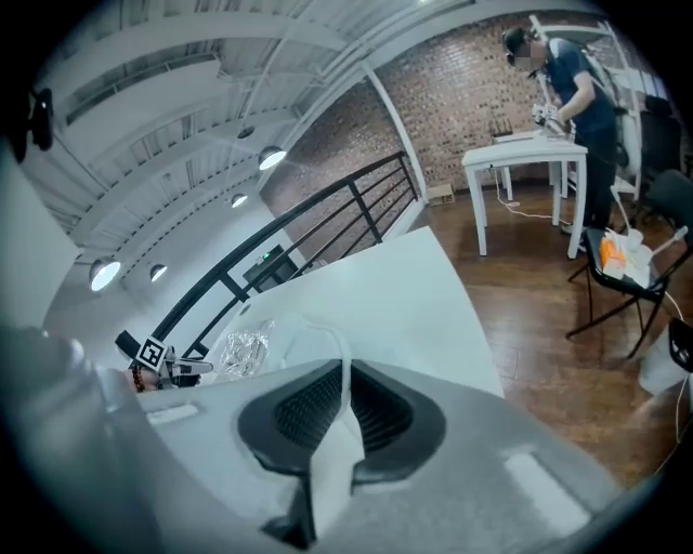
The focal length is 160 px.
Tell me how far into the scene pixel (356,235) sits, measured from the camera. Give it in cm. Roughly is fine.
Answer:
410
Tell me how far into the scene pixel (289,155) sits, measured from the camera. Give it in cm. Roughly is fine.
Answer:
337
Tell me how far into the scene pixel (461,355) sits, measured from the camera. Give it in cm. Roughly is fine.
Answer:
14
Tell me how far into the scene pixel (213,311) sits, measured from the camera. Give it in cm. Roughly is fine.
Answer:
374
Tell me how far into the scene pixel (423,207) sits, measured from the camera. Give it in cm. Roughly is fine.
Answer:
245
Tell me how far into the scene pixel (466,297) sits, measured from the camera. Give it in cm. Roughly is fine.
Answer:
19
